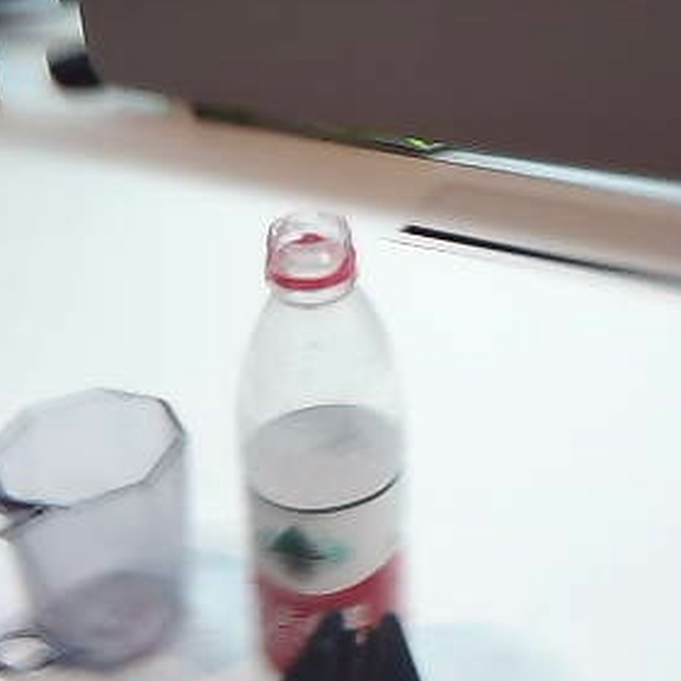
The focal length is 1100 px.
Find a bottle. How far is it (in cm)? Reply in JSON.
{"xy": [321, 410], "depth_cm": 39.3}
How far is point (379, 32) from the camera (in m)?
0.962
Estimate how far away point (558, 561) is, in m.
0.550
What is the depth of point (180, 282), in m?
0.806
